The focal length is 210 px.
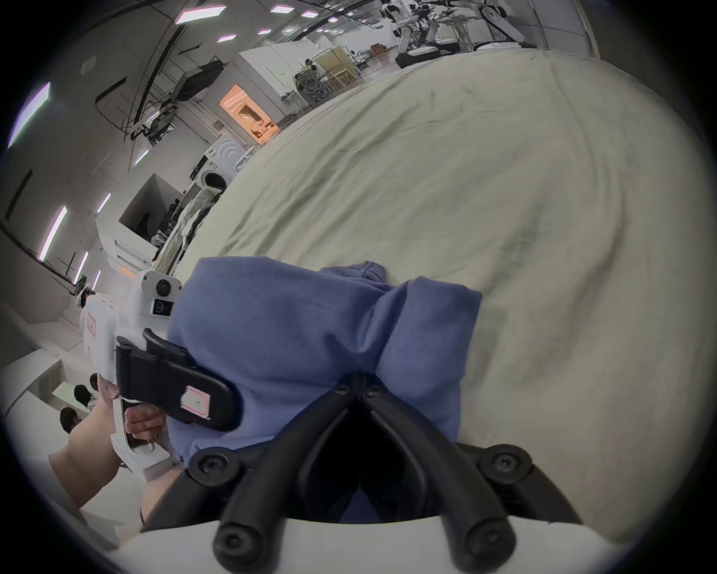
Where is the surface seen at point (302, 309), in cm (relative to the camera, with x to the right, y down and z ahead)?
(-2.5, 1.0, 9.2)

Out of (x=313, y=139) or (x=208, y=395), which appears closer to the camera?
(x=208, y=395)

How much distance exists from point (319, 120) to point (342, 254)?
60.1 centimetres

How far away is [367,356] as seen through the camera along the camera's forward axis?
0.089 m

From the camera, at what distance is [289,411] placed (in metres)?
0.087

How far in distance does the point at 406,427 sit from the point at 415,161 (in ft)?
0.660

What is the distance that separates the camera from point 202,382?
0.095 meters

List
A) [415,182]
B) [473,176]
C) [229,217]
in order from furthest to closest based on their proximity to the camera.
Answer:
1. [229,217]
2. [415,182]
3. [473,176]

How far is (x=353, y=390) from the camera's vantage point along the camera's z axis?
0.081 metres

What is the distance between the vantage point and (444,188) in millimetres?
139

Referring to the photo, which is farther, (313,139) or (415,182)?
(313,139)

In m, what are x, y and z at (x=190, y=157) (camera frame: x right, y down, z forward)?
(-5.537, -4.287, 4.662)

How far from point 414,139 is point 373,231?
133 millimetres

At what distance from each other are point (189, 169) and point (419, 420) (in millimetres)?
8195

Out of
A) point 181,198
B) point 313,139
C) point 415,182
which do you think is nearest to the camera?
point 415,182

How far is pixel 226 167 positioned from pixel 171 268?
1568 millimetres

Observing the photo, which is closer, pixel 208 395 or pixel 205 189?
pixel 208 395

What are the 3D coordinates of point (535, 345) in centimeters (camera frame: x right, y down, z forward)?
(8.0, 2.6, 7.2)

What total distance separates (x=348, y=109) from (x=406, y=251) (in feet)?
1.687

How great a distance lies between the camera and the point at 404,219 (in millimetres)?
145

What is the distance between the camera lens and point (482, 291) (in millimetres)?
96

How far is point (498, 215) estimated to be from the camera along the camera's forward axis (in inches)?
4.24

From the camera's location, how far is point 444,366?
7.7 cm
